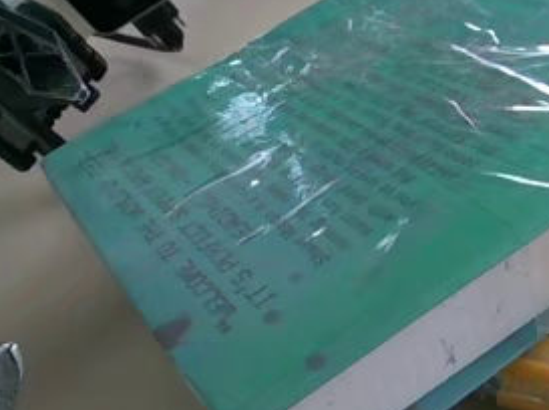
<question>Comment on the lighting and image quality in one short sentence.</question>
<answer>The image is soft and a little blurry, with bright white glare on the plastic.</answer>
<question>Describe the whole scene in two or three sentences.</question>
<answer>A green book with dark printed text on its cover fills most of the view, wrapped in clear plastic and tilted so that its pale page edges show at the lower right. Black mechanical parts reach in at the upper left, and part of a silvery object shows at the lower left edge. Something yellow-orange and a blue-green edge are partly visible in the lower right corner.</answer>
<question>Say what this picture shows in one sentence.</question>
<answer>A thick green book covered in clear, shiny plastic lies on a beige surface, with black gripper parts at the upper left.</answer>
<question>Where along the depth axis is the spot at (11, 278), counting from the camera in m? Digits only.</question>
<answer>0.313</answer>
